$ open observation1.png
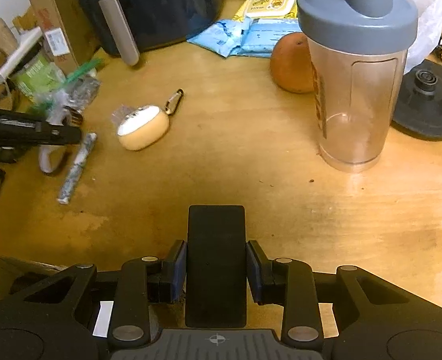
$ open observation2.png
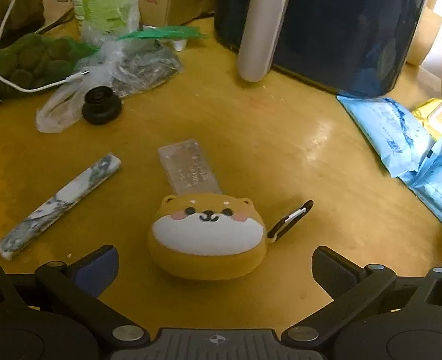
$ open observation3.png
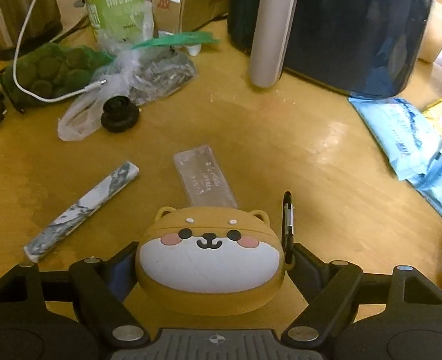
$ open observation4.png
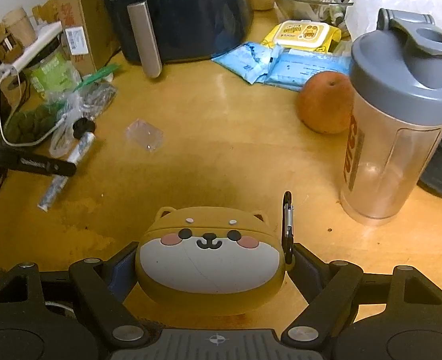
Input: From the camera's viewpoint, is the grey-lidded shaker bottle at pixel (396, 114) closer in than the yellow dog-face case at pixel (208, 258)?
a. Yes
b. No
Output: b
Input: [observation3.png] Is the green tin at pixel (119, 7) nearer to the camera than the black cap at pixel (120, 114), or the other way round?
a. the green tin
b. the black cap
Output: b
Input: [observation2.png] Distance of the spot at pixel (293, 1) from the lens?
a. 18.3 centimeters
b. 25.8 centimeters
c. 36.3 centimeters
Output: b
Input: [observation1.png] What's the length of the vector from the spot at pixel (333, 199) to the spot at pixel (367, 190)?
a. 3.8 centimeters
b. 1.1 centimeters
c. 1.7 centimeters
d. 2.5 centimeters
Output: a
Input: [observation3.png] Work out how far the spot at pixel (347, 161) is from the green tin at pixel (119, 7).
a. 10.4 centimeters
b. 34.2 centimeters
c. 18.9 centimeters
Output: b
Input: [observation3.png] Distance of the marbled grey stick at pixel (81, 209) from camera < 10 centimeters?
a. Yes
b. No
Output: b
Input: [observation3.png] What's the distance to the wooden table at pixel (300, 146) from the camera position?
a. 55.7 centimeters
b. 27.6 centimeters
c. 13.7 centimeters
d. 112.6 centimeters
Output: b
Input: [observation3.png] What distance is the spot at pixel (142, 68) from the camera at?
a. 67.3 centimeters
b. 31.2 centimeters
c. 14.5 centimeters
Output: b
